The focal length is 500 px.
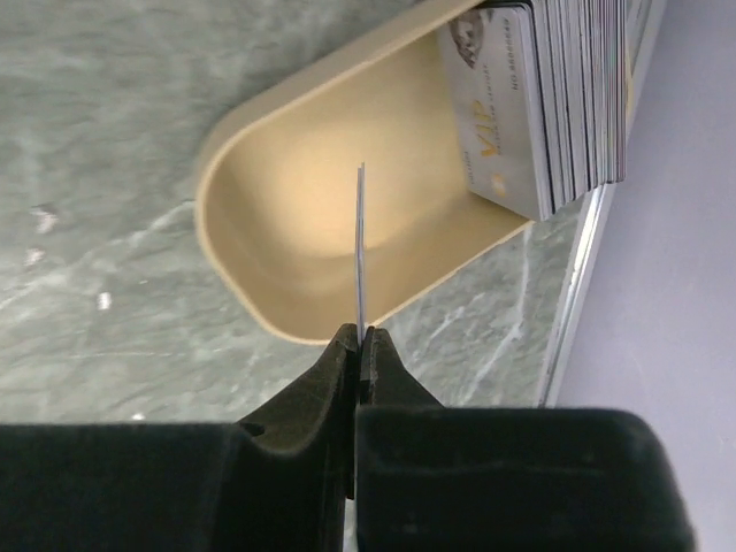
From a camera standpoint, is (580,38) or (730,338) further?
(730,338)

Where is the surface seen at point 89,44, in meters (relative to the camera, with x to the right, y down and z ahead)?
(-0.097, -0.081, 0.175)

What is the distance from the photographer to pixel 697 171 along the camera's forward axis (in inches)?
11.24

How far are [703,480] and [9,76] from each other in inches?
16.34

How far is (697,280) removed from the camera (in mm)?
296

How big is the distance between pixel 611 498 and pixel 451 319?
0.272 metres

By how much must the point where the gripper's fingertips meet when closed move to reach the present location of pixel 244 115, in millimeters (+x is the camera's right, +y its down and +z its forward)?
(-46, -78, 38)

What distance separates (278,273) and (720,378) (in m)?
0.267

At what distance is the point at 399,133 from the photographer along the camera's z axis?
228 mm

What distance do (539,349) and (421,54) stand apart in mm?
218

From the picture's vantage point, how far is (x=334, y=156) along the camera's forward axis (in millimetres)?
223

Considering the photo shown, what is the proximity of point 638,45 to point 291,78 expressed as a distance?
200 mm

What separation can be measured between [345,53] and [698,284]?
0.251 metres

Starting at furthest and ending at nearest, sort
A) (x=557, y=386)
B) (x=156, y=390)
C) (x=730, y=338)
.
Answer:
1. (x=557, y=386)
2. (x=730, y=338)
3. (x=156, y=390)

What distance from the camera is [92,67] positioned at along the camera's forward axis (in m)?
0.178

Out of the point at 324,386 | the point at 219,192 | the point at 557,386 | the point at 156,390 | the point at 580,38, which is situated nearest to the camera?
the point at 324,386

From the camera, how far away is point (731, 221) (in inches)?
10.69

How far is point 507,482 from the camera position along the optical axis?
0.099 feet

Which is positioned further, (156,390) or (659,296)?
(659,296)

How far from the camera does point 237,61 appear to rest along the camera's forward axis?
194 millimetres

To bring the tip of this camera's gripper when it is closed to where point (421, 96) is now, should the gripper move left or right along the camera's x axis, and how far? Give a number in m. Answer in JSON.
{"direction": "right", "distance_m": 0.025}

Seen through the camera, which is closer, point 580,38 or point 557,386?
point 580,38

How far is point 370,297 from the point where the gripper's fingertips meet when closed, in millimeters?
82

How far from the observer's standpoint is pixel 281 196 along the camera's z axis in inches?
8.71

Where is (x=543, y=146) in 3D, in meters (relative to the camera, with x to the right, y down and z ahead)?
(0.068, -0.050, 0.191)

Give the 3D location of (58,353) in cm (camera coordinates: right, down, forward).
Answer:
(-13.6, 3.4, 22.2)

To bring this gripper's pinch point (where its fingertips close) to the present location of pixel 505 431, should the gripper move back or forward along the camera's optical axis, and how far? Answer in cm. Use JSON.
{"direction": "back", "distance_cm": 11.7}
